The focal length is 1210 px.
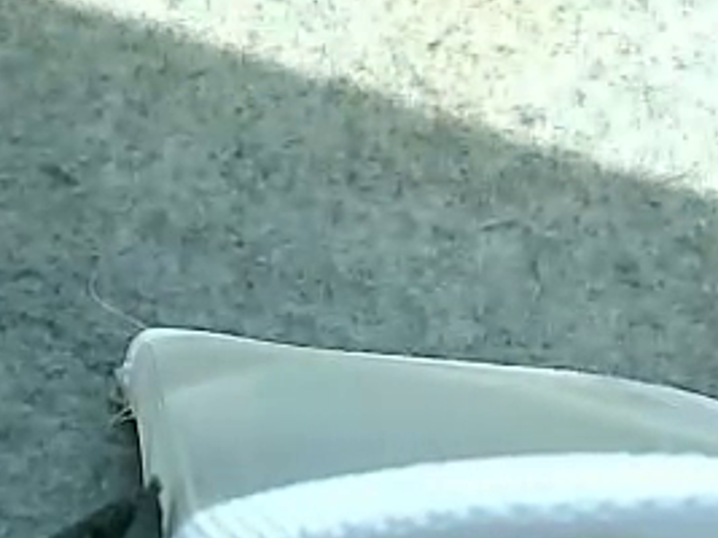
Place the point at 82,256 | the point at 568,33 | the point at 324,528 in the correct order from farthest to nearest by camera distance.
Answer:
the point at 568,33 → the point at 82,256 → the point at 324,528

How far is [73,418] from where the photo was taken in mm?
294

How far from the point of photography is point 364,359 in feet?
1.010

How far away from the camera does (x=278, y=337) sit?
310 millimetres

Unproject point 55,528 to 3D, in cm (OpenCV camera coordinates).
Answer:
(-7.3, 6.3, 28.5)

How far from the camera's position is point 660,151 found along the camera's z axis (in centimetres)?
34.7

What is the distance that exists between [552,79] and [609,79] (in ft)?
0.052

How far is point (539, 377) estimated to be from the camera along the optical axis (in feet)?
1.035

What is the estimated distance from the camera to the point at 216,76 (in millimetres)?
330

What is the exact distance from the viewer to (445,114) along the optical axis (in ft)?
1.111

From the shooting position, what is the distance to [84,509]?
0.943 feet

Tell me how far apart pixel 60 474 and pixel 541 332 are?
0.129 m

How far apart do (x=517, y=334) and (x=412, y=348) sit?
2.8cm

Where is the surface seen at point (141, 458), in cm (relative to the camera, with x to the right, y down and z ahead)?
(-5.4, 4.7, 29.5)

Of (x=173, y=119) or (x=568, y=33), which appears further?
(x=568, y=33)

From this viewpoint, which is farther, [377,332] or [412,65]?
[412,65]

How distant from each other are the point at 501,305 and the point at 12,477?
0.437 ft

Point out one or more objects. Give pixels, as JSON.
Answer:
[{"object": "pouch", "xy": [477, 429]}, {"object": "white zipper band", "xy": [423, 498]}]
